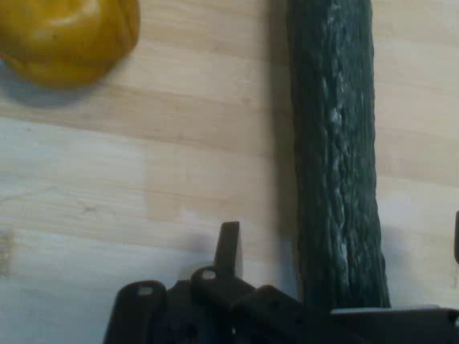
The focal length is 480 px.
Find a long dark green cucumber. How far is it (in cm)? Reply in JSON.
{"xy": [329, 18], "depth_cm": 20.2}
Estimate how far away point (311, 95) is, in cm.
20.2
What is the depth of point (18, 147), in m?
0.22
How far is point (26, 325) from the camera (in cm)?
20.7
